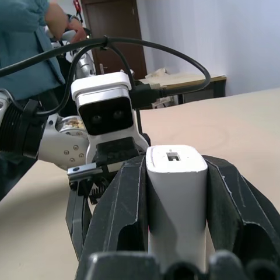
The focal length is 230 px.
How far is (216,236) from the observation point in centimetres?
7.2

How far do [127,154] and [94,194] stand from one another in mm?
42

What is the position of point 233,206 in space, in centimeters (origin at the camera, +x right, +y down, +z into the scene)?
(2.5, 1.8, 6.1)

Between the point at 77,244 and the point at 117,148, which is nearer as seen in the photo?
the point at 77,244

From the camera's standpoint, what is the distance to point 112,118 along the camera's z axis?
184 mm

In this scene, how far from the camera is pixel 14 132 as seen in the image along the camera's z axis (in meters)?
0.253

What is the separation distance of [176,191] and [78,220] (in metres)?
0.094

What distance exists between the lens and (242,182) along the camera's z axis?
0.228ft

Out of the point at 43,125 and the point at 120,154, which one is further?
the point at 43,125

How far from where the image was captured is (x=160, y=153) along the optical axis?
9.4 cm

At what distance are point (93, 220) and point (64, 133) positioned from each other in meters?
0.225

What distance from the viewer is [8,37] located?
0.898 m

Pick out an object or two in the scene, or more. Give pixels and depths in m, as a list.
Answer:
- white charger (175,193): 0.078 m

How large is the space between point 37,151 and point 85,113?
12.4 centimetres

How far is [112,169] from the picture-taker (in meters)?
0.180

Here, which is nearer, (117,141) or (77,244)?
(77,244)

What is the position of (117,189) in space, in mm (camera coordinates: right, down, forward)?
(-7, 15, 70)

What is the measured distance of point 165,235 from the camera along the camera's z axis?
8.3cm
